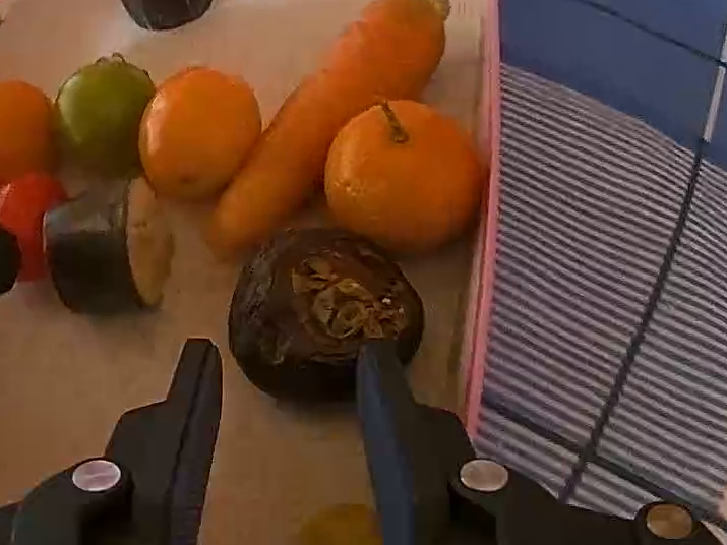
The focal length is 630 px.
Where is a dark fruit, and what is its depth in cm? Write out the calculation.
Pixel: (325, 309)
Opposite edges: (238, 367), (396, 262)
Span in the image = √((396 − 238)² + (367 − 262)²) = 190 px
Actual span ≈ 4.2 cm
Depth = focal length × actual span / span in the image = 630 × 4.2 / 190 = 13.9 cm
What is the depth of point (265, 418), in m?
0.140
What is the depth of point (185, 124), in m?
0.161
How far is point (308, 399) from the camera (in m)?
0.132
